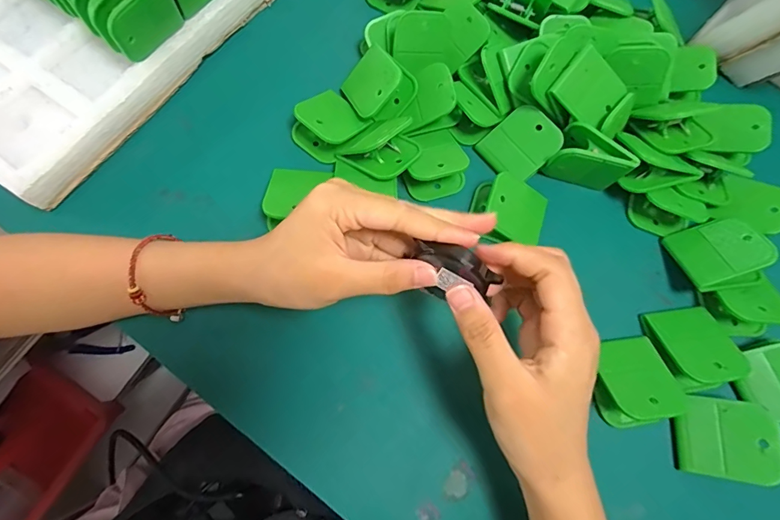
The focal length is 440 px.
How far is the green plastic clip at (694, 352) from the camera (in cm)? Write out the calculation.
Edges: (640, 316), (748, 374)
Physical size ≈ 8.4 cm
Apparent size = √((748 - 640)² + (374 - 316)²) = 123 px
Distance from the camera = focal length × physical size / apparent size = 440 × 8.4 / 123 = 30.0 cm
